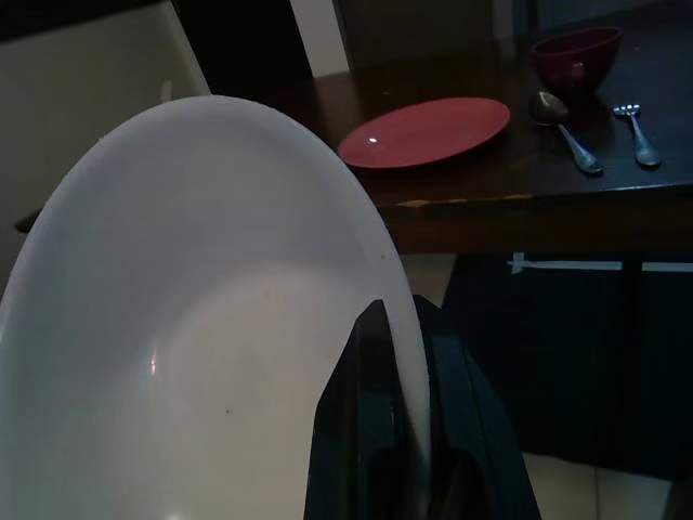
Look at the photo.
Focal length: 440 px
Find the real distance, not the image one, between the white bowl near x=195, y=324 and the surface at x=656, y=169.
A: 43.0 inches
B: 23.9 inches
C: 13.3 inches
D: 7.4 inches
C: 13.3 inches
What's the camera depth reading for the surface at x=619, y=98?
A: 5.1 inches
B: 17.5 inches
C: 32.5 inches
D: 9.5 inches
B: 17.5 inches
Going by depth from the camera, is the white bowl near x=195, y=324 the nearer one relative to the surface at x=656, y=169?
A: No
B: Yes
B: Yes
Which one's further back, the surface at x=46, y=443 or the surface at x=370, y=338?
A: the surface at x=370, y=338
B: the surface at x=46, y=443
B: the surface at x=46, y=443
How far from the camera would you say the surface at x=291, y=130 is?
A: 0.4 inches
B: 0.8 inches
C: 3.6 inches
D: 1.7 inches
C: 3.6 inches
